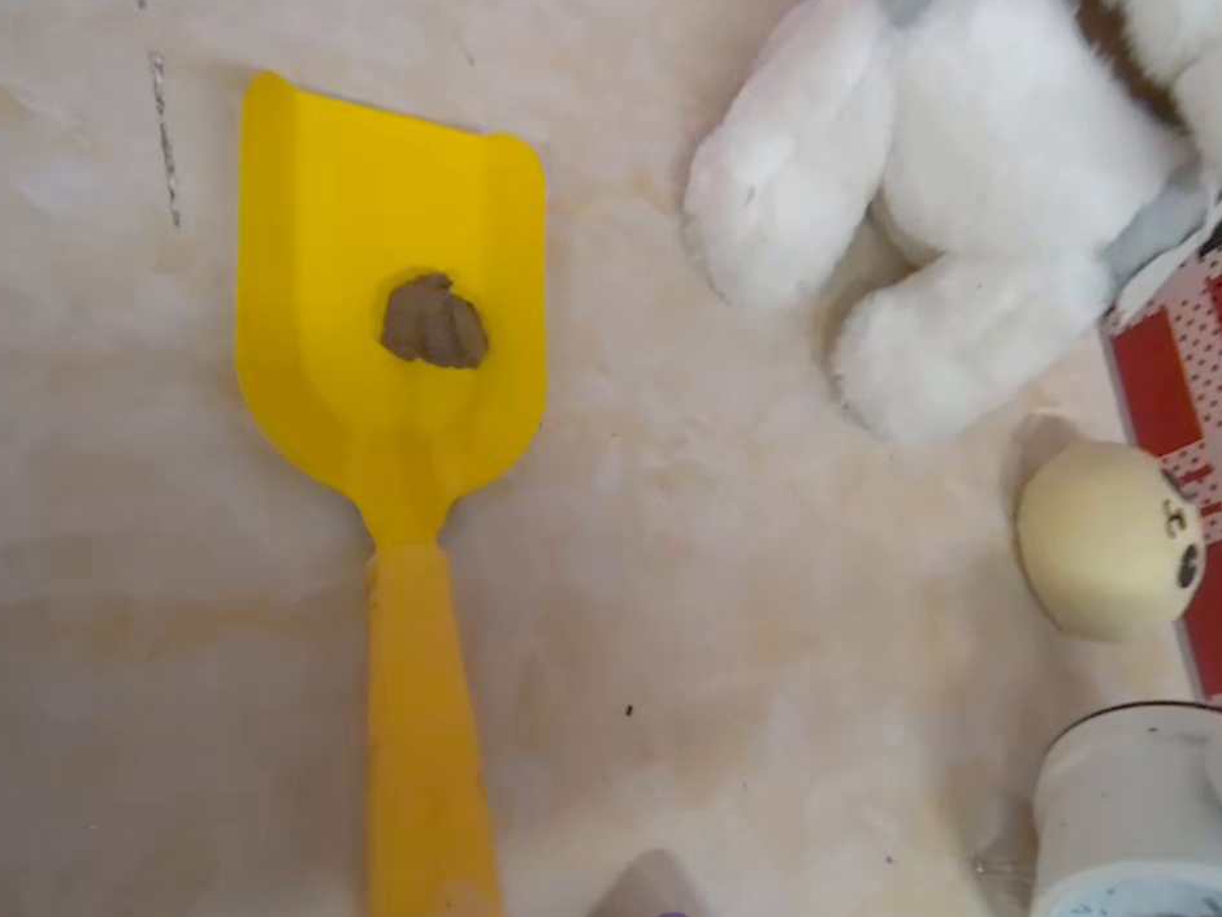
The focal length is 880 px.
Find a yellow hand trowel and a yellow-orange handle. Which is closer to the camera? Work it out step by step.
Yellow hand trowel: at (373, 197), depth ≈ 20.8 cm
Yellow-orange handle: at (434, 869), depth ≈ 16.8 cm
Comparison: 16.8 < 20.8
Closer to the camera: yellow-orange handle
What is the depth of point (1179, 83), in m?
0.190
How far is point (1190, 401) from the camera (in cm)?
44.0
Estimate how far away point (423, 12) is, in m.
0.249
